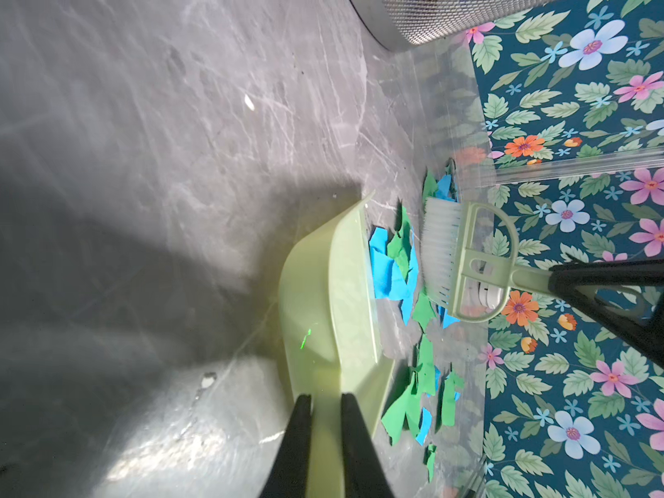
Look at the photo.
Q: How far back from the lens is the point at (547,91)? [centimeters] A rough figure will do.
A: 59 centimeters
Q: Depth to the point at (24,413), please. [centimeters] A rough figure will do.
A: 7 centimeters
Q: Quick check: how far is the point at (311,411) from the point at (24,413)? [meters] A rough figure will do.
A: 0.07 meters
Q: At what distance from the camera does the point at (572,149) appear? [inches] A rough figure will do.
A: 29 inches
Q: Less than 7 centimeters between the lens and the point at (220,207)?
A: no
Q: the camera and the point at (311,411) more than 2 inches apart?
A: yes
